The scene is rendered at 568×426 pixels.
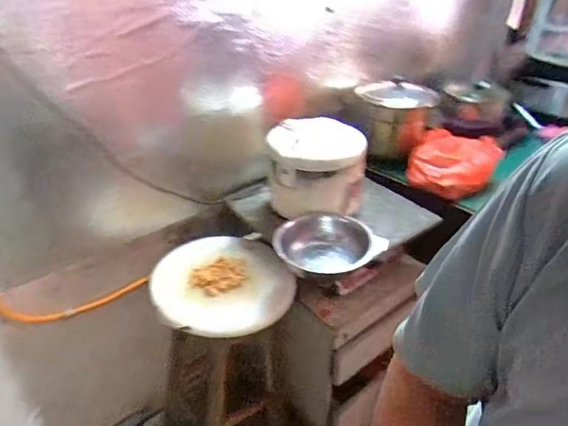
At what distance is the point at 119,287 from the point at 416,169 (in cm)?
102.1

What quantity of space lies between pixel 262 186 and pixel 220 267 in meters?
0.40

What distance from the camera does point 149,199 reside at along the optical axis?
4.134ft

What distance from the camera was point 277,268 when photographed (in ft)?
4.26

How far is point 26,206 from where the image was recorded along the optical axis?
1.09 meters

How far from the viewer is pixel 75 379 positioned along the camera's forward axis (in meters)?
1.29

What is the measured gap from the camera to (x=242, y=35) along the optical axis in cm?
128.0

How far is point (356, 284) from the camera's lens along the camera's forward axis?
1.28 m

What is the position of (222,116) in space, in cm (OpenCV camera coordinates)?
(-20.2, -31.6, 144.6)

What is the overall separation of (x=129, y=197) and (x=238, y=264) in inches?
14.16

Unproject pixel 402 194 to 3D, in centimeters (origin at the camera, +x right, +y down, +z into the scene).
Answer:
(38.8, -5.9, 144.2)

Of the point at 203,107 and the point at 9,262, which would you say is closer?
the point at 9,262

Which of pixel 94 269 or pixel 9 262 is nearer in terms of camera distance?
pixel 9 262

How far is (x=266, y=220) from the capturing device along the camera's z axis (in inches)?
52.84

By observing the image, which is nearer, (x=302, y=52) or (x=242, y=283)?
(x=242, y=283)

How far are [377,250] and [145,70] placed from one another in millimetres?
836

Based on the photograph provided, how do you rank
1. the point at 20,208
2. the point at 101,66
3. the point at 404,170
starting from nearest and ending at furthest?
the point at 20,208
the point at 101,66
the point at 404,170

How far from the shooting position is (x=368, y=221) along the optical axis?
1.35 m

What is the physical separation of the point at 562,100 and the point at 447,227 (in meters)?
1.16

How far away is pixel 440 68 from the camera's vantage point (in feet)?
7.46

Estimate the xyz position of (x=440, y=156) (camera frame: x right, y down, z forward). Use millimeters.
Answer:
(520, -188, 1467)

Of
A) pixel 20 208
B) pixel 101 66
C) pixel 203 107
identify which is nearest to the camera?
pixel 20 208

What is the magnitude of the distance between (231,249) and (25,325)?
23.14 inches
